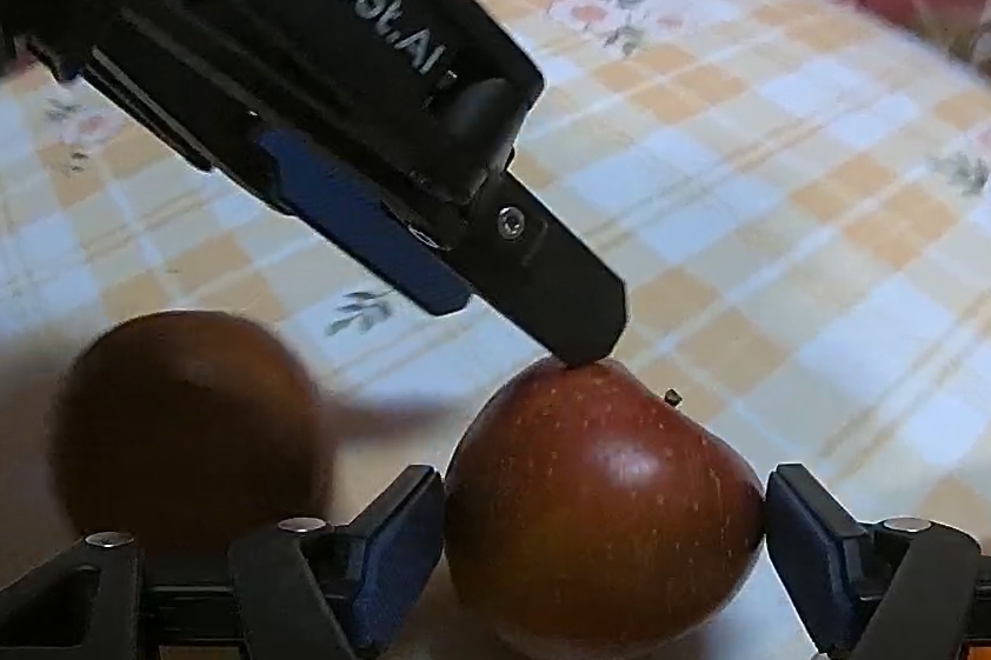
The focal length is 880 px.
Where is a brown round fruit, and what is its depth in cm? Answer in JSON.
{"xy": [603, 526], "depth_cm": 12.0}
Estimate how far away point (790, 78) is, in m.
0.365
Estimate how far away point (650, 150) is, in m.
0.318
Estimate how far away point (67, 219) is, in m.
0.272
